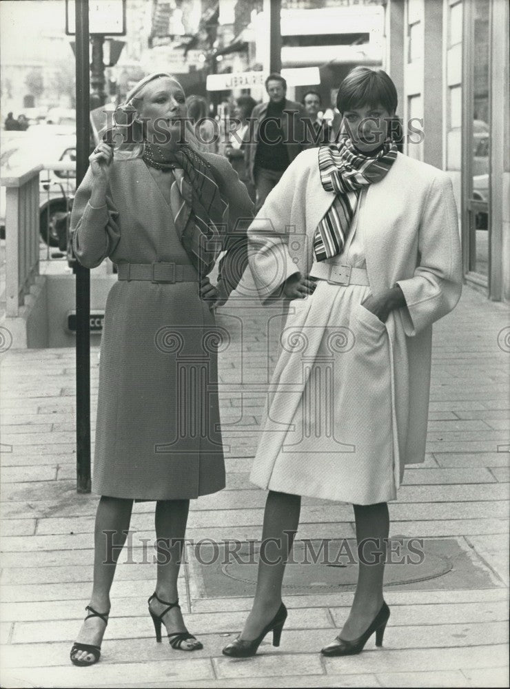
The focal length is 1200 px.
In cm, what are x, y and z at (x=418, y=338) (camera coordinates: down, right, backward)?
(-2, 53, -384)

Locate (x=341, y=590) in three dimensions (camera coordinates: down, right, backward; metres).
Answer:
(0.91, 0.32, -4.42)

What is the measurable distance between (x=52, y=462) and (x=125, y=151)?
2778 millimetres

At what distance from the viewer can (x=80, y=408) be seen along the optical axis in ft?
18.4

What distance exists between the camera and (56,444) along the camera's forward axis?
21.6 feet

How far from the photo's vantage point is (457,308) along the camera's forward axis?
1155 centimetres

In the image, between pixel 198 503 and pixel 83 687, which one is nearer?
pixel 83 687

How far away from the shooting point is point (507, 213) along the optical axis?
466 inches

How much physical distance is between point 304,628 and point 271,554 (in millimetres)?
432

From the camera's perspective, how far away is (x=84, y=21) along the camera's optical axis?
544cm

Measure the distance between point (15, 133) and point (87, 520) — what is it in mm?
15360

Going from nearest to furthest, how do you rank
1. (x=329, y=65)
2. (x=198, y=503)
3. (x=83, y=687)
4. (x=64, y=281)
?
1. (x=83, y=687)
2. (x=198, y=503)
3. (x=64, y=281)
4. (x=329, y=65)

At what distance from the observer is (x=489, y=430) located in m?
6.77

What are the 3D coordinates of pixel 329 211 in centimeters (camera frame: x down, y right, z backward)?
(-41, 23, -373)

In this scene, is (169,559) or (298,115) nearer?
(169,559)

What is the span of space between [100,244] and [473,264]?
396 inches

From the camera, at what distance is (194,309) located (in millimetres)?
3854

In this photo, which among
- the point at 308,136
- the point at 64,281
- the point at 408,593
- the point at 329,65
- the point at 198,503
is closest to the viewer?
the point at 408,593

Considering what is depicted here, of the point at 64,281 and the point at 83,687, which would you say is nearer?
the point at 83,687

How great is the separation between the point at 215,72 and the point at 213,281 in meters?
19.8

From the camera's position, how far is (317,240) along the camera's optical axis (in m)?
3.76

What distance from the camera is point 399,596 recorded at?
432cm

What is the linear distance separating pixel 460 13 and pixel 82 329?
30.1ft
